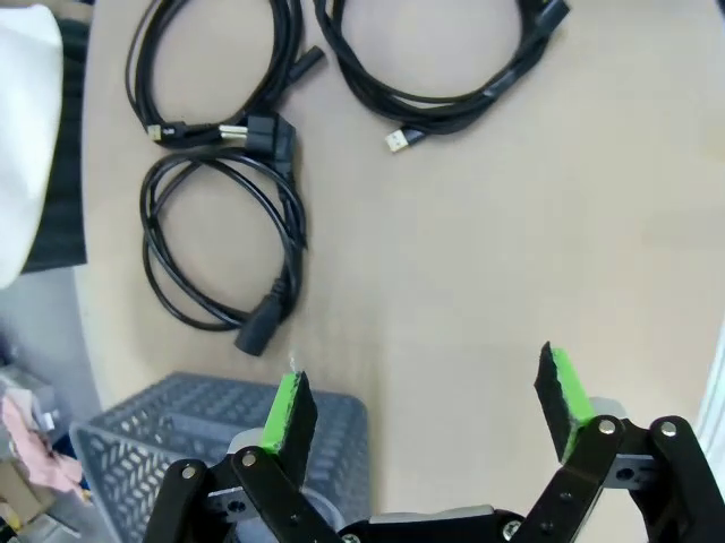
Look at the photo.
distance from camera to pixel 86,507? Measure in inches.
78.9
what is distance of pixel 171,106 to the camera
Measure in inches.
12.1
Distance of pixel 205,306 from the lens? Measure in inches.
12.8
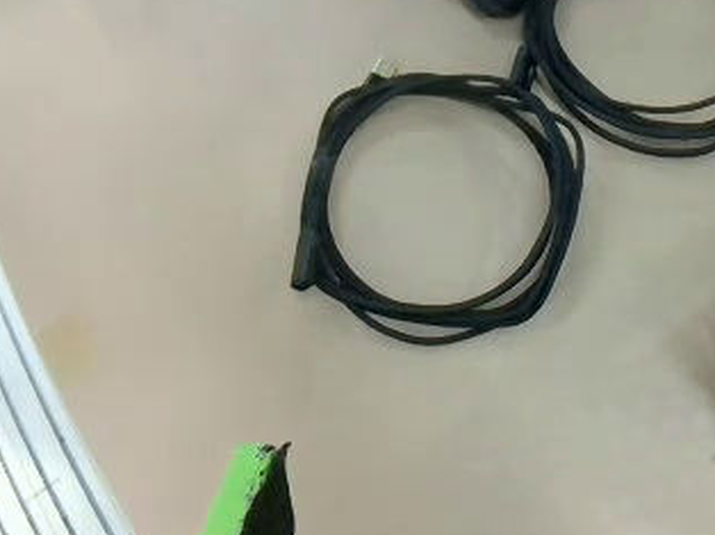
distance from camera to pixel 492,185? Measure in inches.
18.5
what is distance of pixel 495,185 to the camera
Measure in inches.
18.5
Distance of pixel 652,174 from the lens? Measure in inches.
17.8
